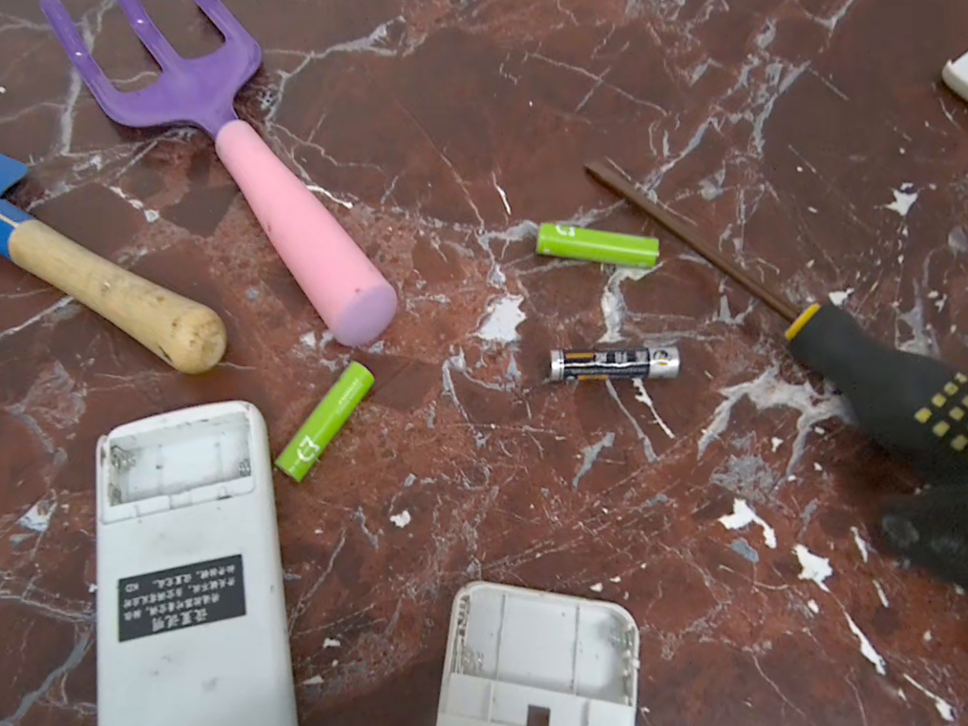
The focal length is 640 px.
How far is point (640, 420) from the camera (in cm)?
21.7
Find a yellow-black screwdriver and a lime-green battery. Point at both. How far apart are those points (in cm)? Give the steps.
Yellow-black screwdriver: at (935, 417), depth ≈ 18.7 cm
Lime-green battery: at (349, 389), depth ≈ 21.7 cm
Difference in the image plane ≈ 17.4 cm
Depth difference = 21.7 - 18.7 = 3.0 cm
Straight-line distance = sqrt(difference in the image plane^2 + depth difference^2) = sqrt(17.4^2 + 3.0^2) = 17.7 cm
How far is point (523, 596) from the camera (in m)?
0.189
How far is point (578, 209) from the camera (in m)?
0.249
